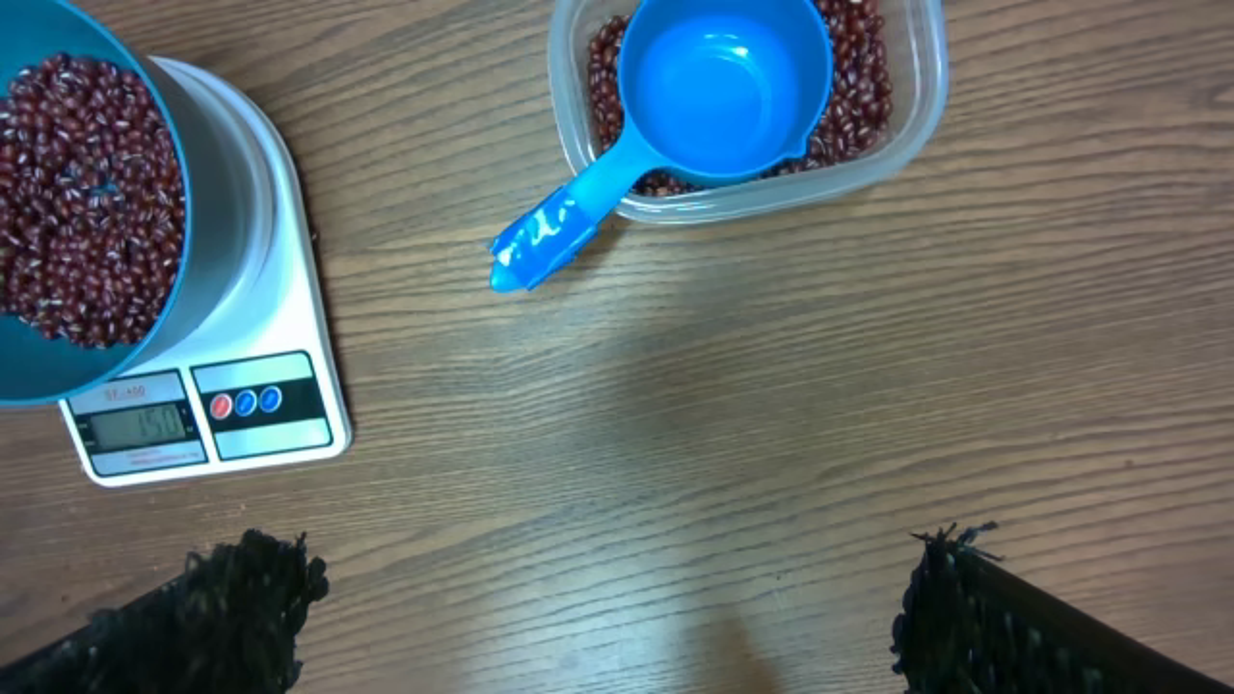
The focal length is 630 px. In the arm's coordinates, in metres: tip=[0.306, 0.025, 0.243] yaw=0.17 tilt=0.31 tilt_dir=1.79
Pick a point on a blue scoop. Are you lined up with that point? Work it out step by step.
Blue scoop: pixel (714, 87)
Spot straight below the gripper: (622, 355)
Gap right in the image ≈ 0.042 m
Gap up in the image ≈ 0.130 m
Image right, in the arm's axes = (cos(yaw), sin(yaw)) = (cos(0.17), sin(0.17)) = (0.986, 0.169)
Image up, in the arm's axes = (-sin(yaw), cos(yaw)) = (-0.169, 0.986)
Move = gap right * image right + gap up * image up = 0.042 * (0.986, 0.169) + 0.130 * (-0.169, 0.986) = (0.019, 0.135) m
Target = tip + move = (0.306, 0.025) + (0.019, 0.135) = (0.325, 0.160) m
Distance to move = sqrt(0.019^2 + 0.135^2) = 0.136 m
Lined up (within 0.02 m)? 0.136 >= 0.02, so no
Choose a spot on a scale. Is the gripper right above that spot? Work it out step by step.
Scale: pixel (290, 290)
Spot straight below the gripper: (622, 355)
Gap right in the image ≈ -0.173 m
Gap up in the image ≈ 0.037 m
Image right, in the arm's axes = (cos(yaw), sin(yaw)) = (cos(0.17), sin(0.17)) = (0.986, 0.169)
Image up, in the arm's axes = (-sin(yaw), cos(yaw)) = (-0.169, 0.986)
Move = gap right * image right + gap up * image up = -0.173 * (0.986, 0.169) + 0.037 * (-0.169, 0.986) = (-0.177, 0.007) m
Target = tip + move = (0.306, 0.025) + (-0.177, 0.007) = (0.129, 0.032) m
Distance to move = sqrt((-0.177)^2 + 0.007^2) = 0.177 m
Lined up (within 0.02 m)? 0.177 >= 0.02, so no
